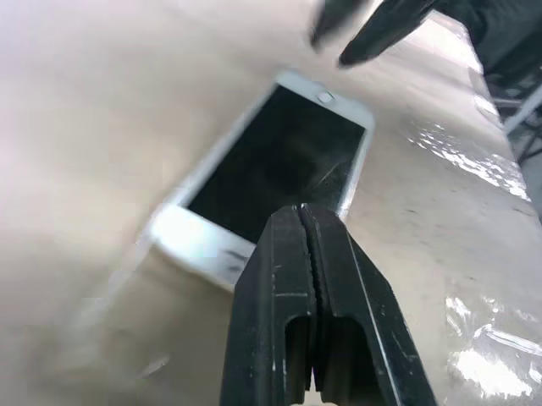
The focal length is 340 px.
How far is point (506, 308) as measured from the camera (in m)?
0.130

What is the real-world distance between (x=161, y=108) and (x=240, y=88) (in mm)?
47

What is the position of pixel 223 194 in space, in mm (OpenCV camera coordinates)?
(-17, -4, 118)

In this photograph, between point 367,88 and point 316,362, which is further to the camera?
point 367,88

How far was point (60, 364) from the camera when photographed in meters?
0.072

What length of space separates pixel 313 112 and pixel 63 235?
4.85 inches

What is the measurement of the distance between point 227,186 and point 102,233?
0.044m

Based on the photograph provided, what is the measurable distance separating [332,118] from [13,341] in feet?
0.492

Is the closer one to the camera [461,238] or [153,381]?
[153,381]

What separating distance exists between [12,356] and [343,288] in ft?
0.232

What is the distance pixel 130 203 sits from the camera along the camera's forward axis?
0.339 feet

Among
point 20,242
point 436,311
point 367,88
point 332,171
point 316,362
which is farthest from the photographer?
point 367,88

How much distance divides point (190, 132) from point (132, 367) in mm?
89

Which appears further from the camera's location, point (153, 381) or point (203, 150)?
point (203, 150)

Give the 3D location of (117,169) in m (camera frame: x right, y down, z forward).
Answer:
(-0.051, -0.012, 0.111)

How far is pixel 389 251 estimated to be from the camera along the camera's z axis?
0.130 m

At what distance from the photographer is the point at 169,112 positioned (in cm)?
13.9

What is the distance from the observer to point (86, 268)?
86mm

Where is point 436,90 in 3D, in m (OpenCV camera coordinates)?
(0.140, -0.096, 0.279)

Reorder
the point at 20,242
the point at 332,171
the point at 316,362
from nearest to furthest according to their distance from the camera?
the point at 316,362 → the point at 20,242 → the point at 332,171

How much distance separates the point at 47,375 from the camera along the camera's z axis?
7.0 cm

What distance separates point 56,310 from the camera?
78 mm

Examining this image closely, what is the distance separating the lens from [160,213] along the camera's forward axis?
105 millimetres
